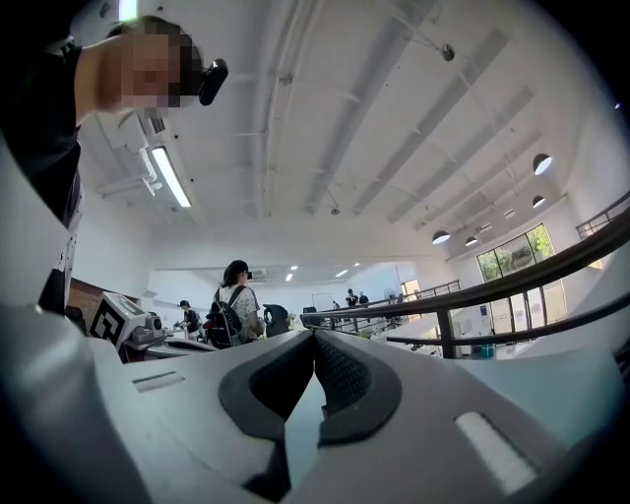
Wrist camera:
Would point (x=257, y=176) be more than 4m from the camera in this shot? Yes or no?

No

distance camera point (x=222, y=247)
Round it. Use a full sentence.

Looking through the camera, point (x=222, y=247) is about 3.2m away.

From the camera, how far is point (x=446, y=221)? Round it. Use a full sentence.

Point (x=446, y=221) sits 4.8m from the camera.

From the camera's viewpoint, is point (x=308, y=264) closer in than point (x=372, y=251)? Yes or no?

Yes

